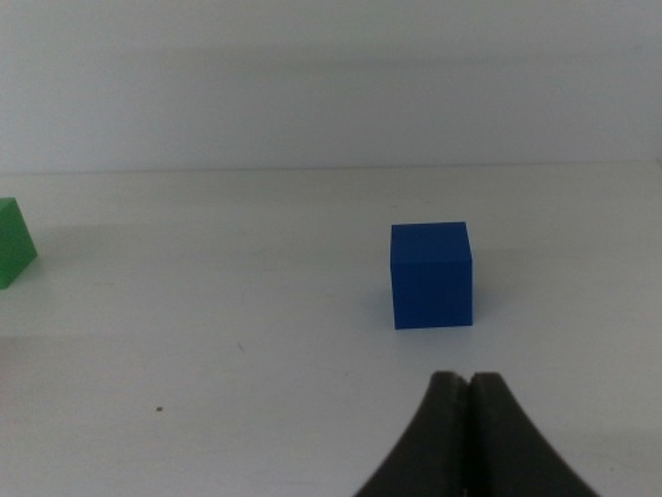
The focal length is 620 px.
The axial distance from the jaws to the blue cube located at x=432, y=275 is 25.4 centimetres.
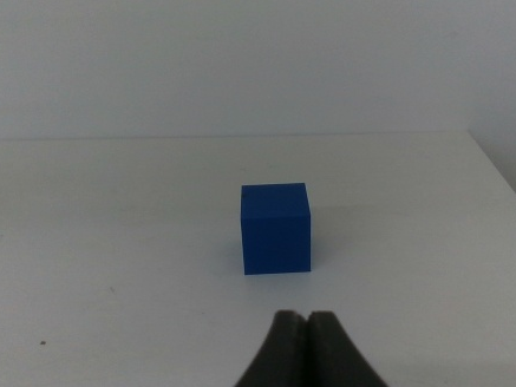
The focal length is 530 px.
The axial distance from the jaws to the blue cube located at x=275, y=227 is 25.3 centimetres.
